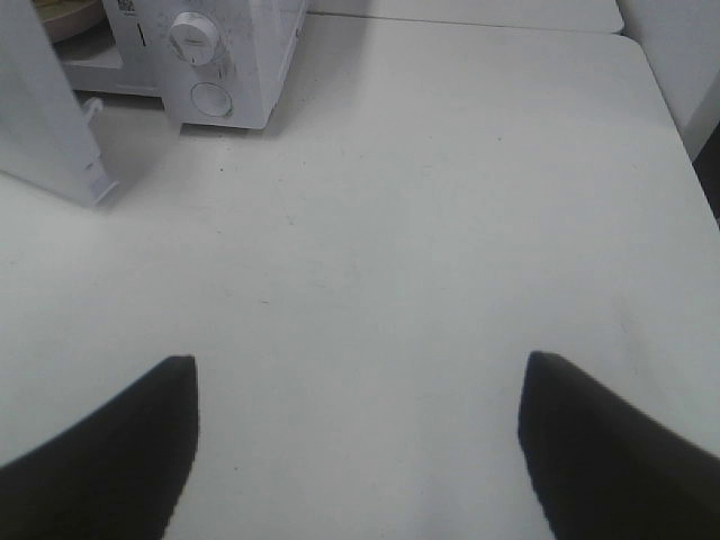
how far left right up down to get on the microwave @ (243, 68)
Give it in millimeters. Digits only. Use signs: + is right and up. -90, +45
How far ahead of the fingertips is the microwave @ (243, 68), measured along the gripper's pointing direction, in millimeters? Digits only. 397
